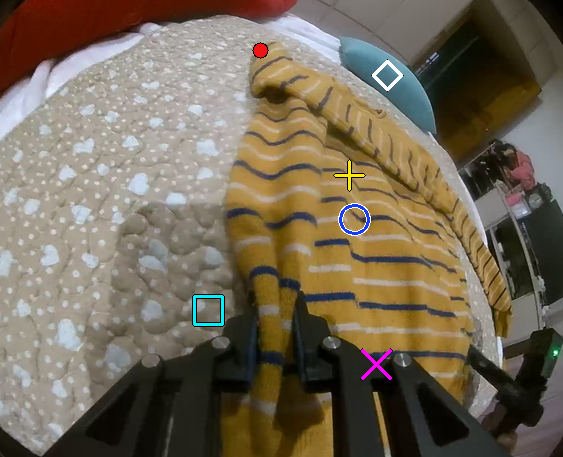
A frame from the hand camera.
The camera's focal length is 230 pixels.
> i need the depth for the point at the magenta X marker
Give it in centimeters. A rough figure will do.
Estimated at 7 centimeters.
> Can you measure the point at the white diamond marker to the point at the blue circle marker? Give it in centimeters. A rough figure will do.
The distance is about 68 centimeters.
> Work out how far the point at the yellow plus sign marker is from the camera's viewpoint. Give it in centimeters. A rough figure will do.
Maybe 21 centimeters.
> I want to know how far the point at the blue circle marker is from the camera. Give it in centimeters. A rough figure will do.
About 18 centimeters from the camera.
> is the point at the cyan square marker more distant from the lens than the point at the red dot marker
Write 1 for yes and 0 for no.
0
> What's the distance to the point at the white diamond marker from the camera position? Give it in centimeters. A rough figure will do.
About 56 centimeters.
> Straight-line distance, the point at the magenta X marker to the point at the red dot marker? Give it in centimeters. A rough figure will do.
Roughly 36 centimeters.
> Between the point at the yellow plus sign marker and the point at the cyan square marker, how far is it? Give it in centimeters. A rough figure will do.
The distance is about 18 centimeters.
